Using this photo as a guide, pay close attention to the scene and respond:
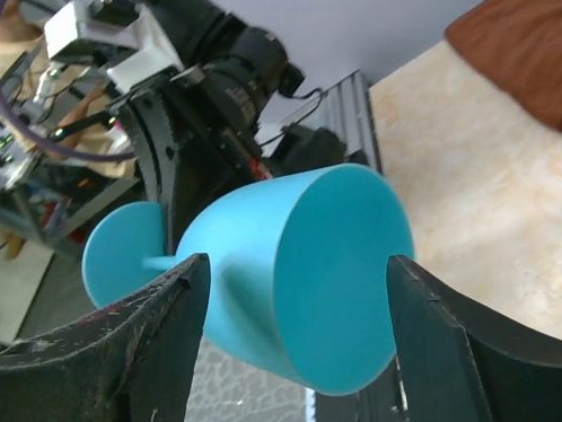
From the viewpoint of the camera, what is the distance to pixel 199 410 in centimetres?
59.9

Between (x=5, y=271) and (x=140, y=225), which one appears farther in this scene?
(x=5, y=271)

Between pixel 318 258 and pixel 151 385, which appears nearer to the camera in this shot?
pixel 151 385

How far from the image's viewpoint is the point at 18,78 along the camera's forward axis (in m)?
0.777

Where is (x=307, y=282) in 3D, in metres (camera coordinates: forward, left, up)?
(0.151, -0.009, -0.024)

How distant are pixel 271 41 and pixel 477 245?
0.287m

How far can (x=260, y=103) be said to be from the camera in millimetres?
336

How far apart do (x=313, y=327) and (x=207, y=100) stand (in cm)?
18.7

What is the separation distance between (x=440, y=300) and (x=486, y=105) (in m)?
0.511

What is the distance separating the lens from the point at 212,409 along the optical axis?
582mm

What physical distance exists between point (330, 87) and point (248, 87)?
0.518 metres

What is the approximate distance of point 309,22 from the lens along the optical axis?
70.9 cm

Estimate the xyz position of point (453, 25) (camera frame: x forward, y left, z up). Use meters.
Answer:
(0.629, -0.256, 0.276)

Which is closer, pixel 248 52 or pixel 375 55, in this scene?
pixel 248 52

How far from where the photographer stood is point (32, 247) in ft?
14.170

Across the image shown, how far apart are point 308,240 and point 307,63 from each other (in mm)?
674

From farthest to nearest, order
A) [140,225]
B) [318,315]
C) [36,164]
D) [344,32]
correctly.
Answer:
[36,164]
[344,32]
[140,225]
[318,315]

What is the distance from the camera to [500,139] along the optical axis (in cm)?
49.0

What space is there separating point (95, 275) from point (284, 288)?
0.156 m

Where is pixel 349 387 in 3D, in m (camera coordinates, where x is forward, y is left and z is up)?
(0.153, -0.024, -0.061)

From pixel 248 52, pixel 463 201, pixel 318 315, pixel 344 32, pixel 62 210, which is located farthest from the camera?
pixel 62 210

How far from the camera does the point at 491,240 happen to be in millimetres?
435

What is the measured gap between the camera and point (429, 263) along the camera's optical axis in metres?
0.474
